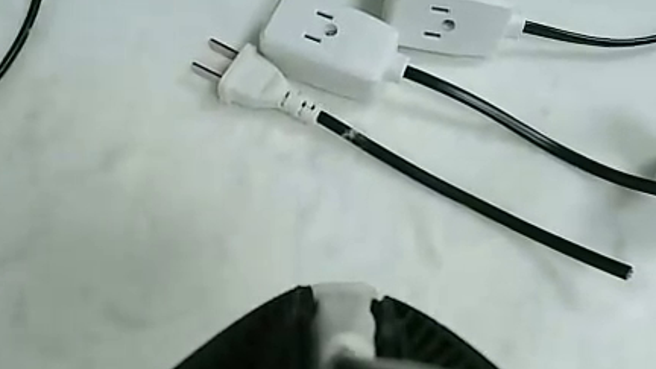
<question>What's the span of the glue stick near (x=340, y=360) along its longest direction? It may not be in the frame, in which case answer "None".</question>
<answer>None</answer>
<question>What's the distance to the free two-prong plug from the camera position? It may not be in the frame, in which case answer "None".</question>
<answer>26.0 centimeters from the camera.</answer>
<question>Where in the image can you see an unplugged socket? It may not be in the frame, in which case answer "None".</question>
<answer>(x=325, y=43)</answer>
